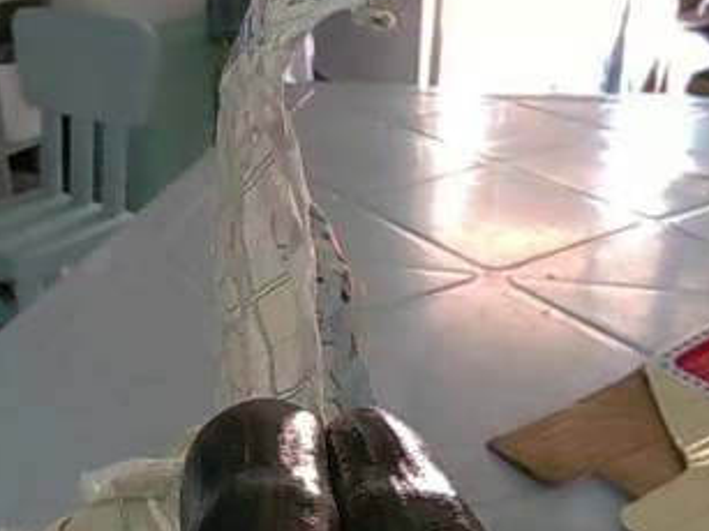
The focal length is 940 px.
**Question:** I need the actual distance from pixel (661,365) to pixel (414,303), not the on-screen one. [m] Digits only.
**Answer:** 0.11

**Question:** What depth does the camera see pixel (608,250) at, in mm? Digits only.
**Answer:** 458

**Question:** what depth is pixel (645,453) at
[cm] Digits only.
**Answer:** 28

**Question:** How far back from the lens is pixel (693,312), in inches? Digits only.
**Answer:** 16

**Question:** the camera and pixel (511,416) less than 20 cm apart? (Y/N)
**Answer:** N

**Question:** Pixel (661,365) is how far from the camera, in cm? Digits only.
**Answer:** 31

